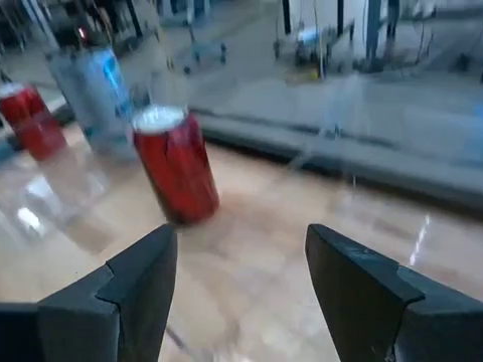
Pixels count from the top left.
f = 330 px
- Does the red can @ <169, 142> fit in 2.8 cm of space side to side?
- No
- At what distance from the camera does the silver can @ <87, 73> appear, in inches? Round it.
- Around 16 in.
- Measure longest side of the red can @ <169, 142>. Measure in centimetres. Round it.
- Looks like 12 cm.
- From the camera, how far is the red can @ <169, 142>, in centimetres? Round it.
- The depth is 29 cm.
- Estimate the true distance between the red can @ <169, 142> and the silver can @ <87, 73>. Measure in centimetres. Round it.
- 20 cm
